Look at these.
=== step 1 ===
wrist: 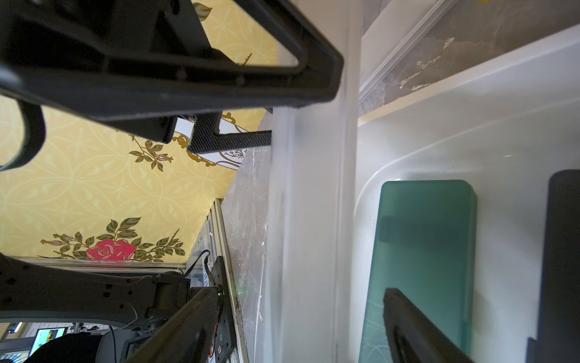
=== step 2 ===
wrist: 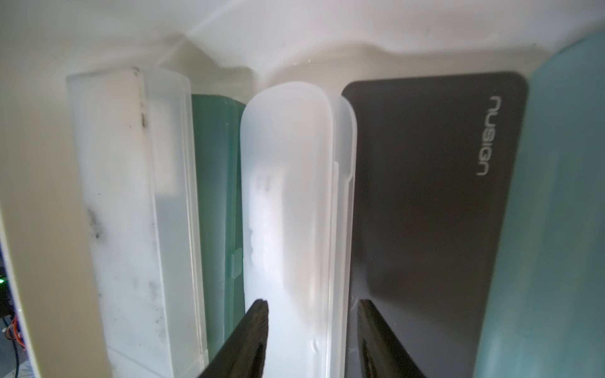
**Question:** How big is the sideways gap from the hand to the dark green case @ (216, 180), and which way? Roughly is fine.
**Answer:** Estimate: 6 centimeters left.

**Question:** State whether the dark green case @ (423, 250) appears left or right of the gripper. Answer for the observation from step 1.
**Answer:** Right, no doubt.

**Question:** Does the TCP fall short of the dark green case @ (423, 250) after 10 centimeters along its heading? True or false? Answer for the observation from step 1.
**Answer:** False

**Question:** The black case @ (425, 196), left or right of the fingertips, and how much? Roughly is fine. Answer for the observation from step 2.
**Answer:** 5 centimeters right, roughly.

